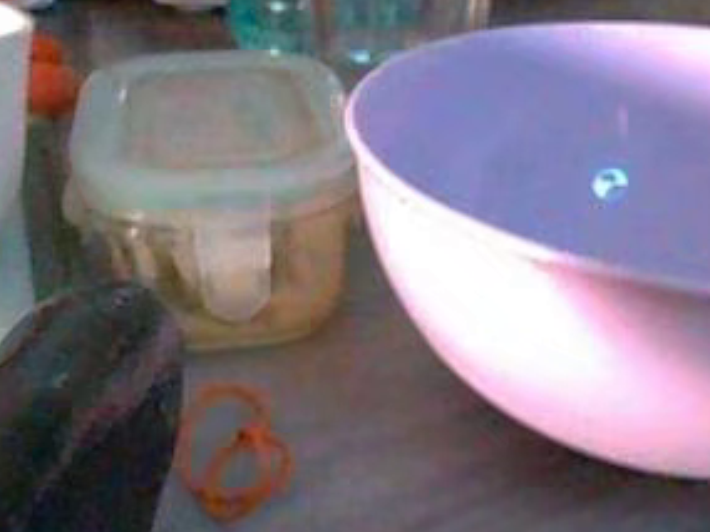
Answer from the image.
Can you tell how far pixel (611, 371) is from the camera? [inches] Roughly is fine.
~6 in
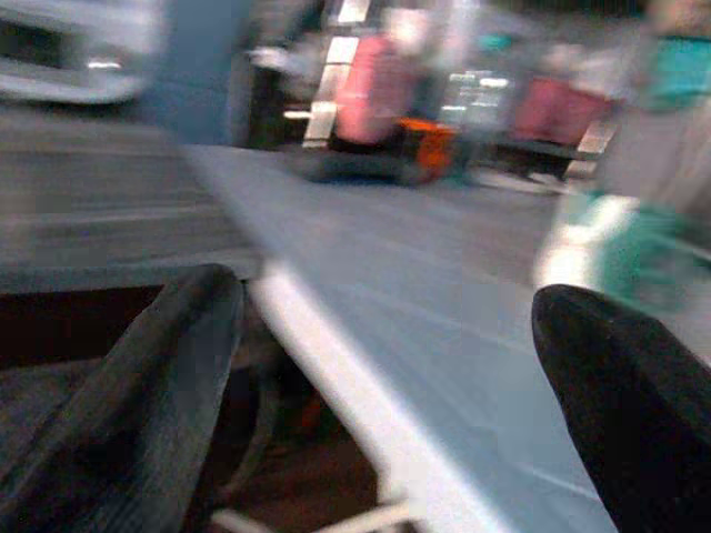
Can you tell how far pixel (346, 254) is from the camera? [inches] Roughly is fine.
~14 in
